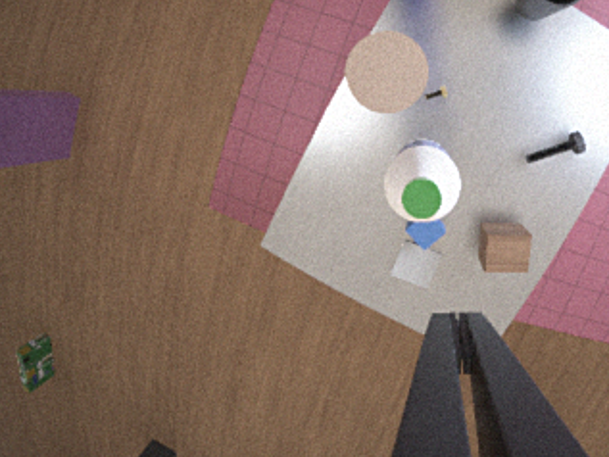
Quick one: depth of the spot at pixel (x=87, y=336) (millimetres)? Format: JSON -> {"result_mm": 1724}
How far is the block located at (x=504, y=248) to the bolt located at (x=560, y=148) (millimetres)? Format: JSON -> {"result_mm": 141}
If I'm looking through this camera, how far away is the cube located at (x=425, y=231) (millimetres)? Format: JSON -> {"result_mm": 467}
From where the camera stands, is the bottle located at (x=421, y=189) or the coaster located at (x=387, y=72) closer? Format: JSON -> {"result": "bottle"}
